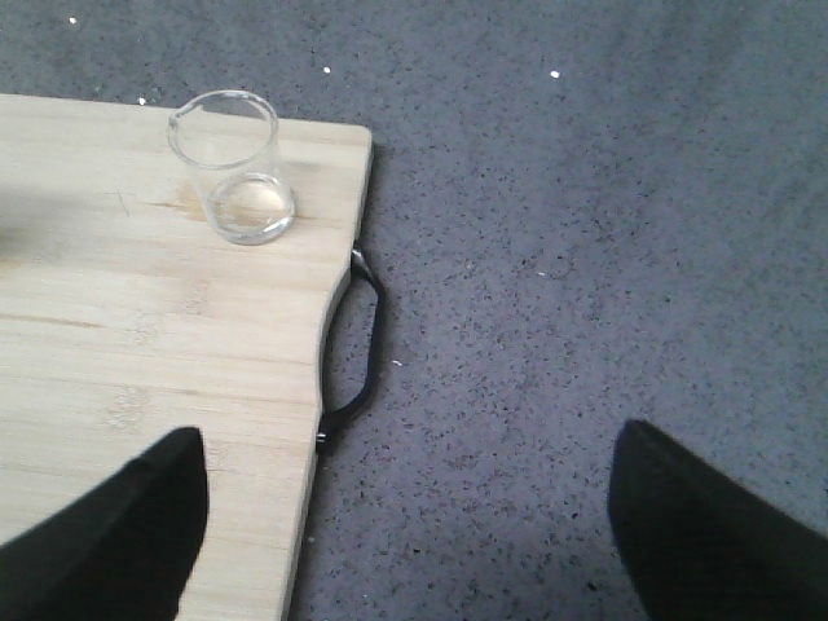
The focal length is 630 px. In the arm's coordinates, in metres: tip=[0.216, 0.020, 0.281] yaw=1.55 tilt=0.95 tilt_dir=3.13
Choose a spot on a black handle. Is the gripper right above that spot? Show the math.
Black handle: pixel (334, 421)
Spot straight below the gripper: (434, 608)
Offset right in the picture ≈ -0.041 m
Offset up in the picture ≈ 0.073 m
Picture right, in the arm's axes = (cos(yaw), sin(yaw)) = (cos(1.55), sin(1.55)) = (0.021, 1.000)
Picture up, in the arm's axes = (-sin(yaw), cos(yaw)) = (-1.000, 0.021)
Move = offset right × picture right + offset up × picture up = -0.041 × (0.021, 1.000) + 0.073 × (-1.000, 0.021) = (-0.074, -0.039) m
New position = tip + move = (0.216, 0.020) + (-0.074, -0.039) = (0.142, -0.019) m
Distance to move = √((-0.074)² + (-0.039)²) = 0.084 m
Lined up (within 0.02 m)? 0.084 ≥ 0.02, so no
